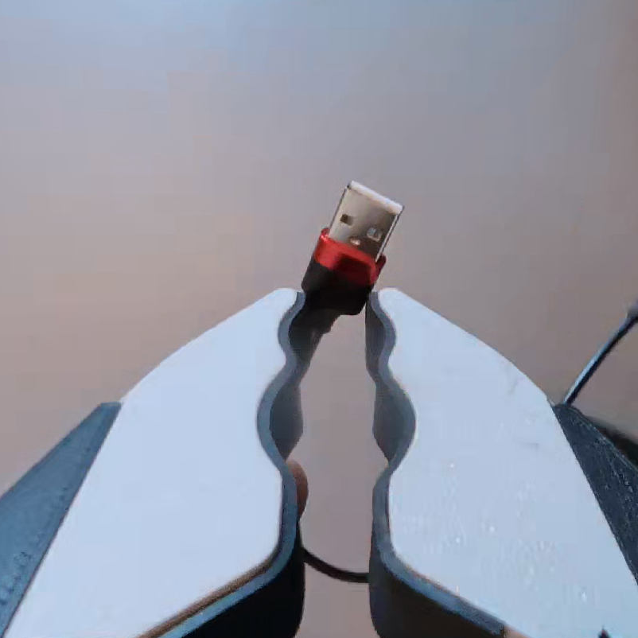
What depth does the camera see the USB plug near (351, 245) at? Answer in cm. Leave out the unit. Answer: 13
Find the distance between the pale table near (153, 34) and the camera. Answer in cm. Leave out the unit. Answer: 30
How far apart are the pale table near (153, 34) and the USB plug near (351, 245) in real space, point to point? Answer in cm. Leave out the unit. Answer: 23
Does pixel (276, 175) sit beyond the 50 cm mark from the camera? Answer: no
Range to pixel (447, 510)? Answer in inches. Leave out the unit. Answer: 3
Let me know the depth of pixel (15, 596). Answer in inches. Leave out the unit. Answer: 3
